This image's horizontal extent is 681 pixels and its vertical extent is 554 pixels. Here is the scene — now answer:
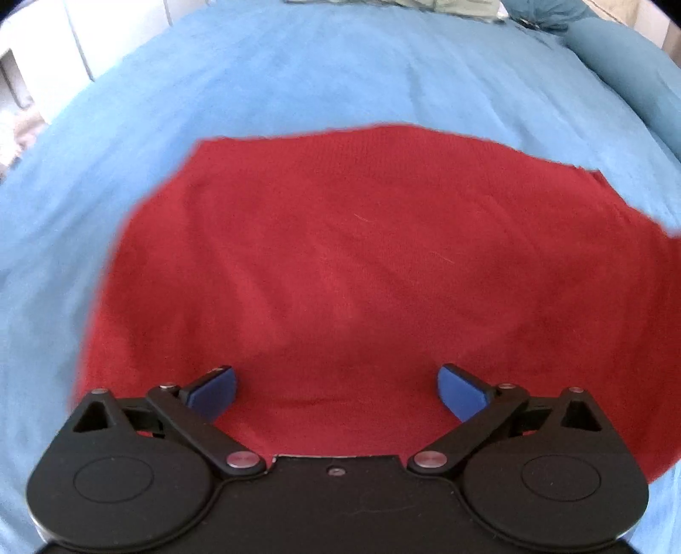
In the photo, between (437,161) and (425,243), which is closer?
(425,243)

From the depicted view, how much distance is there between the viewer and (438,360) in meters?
0.15

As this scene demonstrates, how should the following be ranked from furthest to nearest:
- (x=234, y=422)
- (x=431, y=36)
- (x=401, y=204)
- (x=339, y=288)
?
1. (x=431, y=36)
2. (x=401, y=204)
3. (x=339, y=288)
4. (x=234, y=422)

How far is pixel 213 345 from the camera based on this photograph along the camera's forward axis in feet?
0.49

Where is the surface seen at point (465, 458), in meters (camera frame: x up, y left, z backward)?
(-0.037, -0.029, -0.061)

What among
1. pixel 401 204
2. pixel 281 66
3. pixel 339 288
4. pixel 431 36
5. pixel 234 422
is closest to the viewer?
pixel 234 422

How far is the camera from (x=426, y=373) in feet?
0.48

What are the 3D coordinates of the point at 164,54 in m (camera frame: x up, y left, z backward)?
(0.435, 0.315, -0.375)

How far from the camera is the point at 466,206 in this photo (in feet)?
0.66

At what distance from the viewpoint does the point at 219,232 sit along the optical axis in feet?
0.60

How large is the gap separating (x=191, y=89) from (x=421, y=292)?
361 millimetres

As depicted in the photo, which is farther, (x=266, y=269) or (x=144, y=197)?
(x=144, y=197)

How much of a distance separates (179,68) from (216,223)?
369mm

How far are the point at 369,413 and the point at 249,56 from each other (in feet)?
1.53

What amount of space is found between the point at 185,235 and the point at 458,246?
17.0 cm

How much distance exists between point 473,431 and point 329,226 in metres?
0.14

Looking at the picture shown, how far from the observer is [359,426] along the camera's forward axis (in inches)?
5.27

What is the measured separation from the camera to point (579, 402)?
75mm

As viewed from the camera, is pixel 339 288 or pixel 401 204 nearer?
pixel 339 288

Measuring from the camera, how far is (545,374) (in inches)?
5.74

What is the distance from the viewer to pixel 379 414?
13.7cm

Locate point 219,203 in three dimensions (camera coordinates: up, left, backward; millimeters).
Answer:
(63, 81, -194)

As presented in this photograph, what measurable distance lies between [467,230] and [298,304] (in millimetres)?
117
